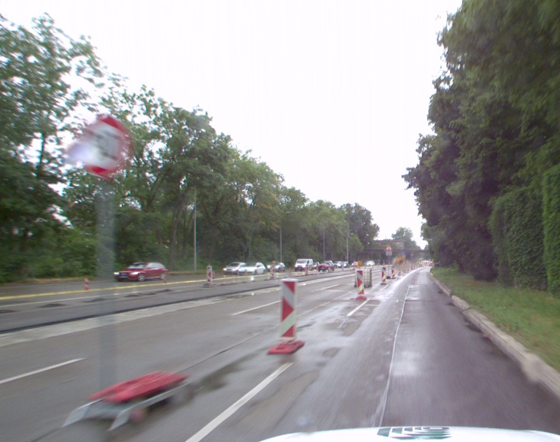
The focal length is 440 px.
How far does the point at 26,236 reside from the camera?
1383 inches

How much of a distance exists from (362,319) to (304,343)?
357 cm

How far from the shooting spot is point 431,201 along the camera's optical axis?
25579 mm

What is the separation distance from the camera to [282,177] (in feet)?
237

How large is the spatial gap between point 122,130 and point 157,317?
925cm

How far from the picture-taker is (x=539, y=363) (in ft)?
16.5

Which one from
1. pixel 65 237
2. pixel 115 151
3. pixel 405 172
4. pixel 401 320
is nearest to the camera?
pixel 115 151

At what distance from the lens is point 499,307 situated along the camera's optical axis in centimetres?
1016

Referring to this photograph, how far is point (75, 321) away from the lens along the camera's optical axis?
1370cm

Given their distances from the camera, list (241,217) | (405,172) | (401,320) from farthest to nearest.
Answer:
(241,217), (405,172), (401,320)

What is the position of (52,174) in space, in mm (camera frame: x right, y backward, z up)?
(-13164, -32912, 2658)

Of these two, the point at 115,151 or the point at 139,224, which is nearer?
the point at 115,151

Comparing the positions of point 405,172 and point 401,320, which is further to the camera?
point 405,172

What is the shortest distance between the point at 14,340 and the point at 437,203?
22095mm

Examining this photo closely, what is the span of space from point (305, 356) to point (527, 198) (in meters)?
13.5

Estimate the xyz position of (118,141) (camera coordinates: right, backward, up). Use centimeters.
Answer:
(-143, -494, 72)

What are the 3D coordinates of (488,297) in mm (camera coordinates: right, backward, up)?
(6511, -12541, -2335)

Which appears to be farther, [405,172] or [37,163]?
[37,163]

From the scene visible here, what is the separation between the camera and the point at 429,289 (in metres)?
22.3

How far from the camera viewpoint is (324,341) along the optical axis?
8.36 meters

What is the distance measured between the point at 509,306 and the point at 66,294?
2028cm

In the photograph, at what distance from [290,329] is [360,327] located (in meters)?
2.49

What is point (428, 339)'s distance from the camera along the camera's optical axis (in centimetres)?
789
